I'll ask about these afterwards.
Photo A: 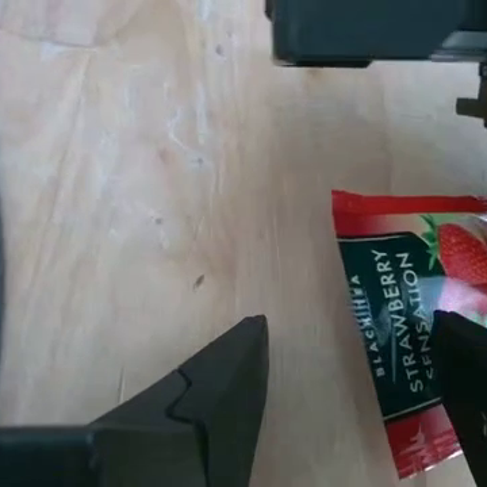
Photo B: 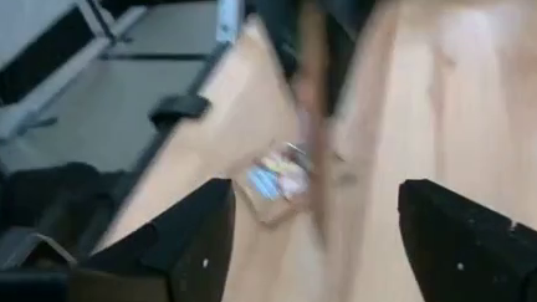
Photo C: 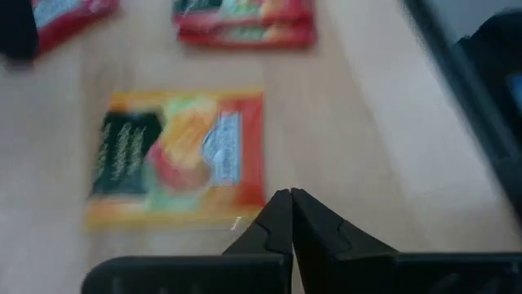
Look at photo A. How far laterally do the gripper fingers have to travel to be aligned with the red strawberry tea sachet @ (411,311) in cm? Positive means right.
1.6
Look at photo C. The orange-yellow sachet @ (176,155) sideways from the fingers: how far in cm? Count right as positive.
-5.1
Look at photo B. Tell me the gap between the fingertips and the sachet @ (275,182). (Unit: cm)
19.2
